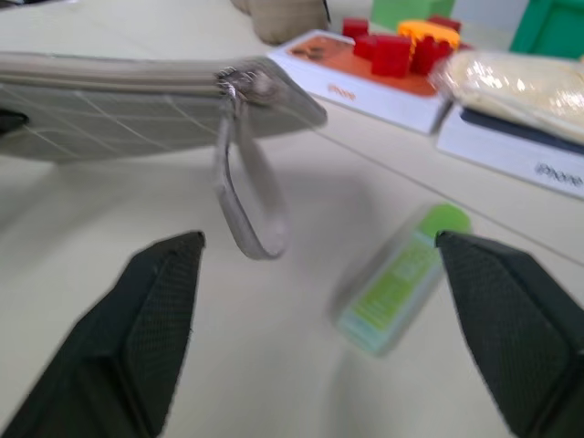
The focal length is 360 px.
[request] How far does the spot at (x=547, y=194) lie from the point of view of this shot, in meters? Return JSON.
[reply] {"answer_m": 0.261}
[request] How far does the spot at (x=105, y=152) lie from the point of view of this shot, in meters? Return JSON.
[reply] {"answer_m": 0.203}
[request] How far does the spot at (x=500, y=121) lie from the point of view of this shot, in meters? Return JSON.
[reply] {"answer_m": 0.280}
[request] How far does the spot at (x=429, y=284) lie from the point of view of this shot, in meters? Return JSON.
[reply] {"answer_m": 0.193}
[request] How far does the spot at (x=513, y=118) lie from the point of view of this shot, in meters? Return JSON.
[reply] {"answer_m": 0.274}
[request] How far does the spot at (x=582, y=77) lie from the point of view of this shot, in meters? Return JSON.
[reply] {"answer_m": 0.254}
